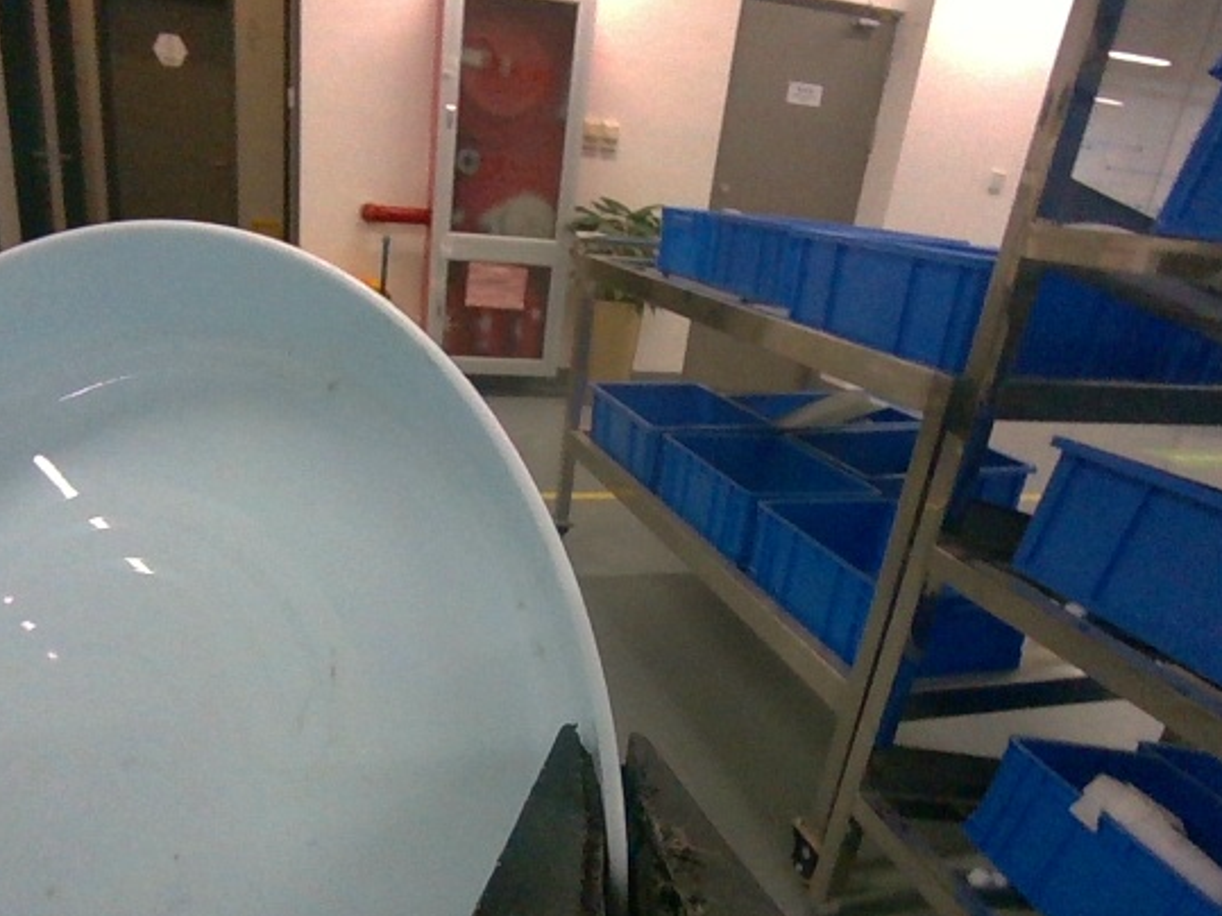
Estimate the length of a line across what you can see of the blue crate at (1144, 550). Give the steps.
Actual size ≈ 17.8 cm
Edges: (1118, 627), (1171, 475)
Apparent size = √((1171 − 1118)² + (627 − 475)²) = 161 px
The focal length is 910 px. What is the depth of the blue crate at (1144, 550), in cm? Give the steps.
Depth = focal length × actual size / apparent size = 910 × 17.8 / 161 = 100.6 cm
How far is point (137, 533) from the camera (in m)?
0.142
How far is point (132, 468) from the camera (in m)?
0.143
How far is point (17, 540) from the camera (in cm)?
15.0
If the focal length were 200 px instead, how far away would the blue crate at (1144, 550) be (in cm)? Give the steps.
Depth = focal length × actual size / apparent size = 200 × 17.8 / 161 = 22.1 cm
